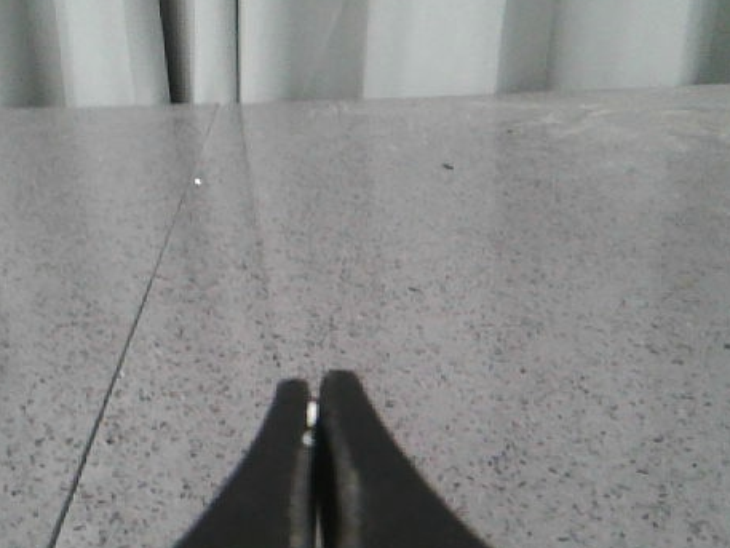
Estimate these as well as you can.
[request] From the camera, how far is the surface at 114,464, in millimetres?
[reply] Maybe 256 mm.
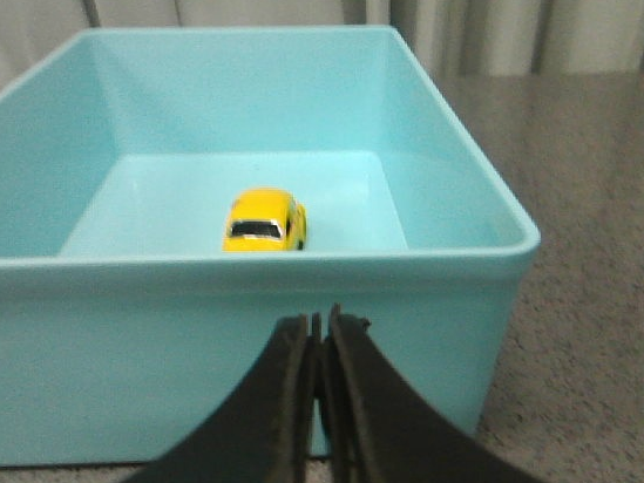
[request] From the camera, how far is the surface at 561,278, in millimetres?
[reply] Maybe 340 mm.
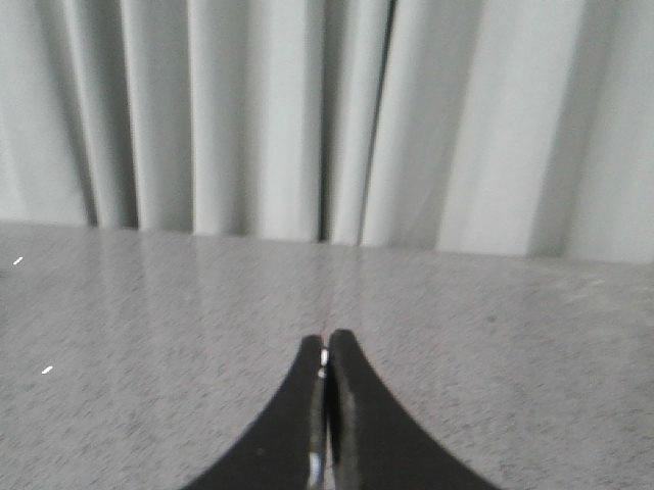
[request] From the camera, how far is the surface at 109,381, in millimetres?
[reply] Maybe 409 mm.
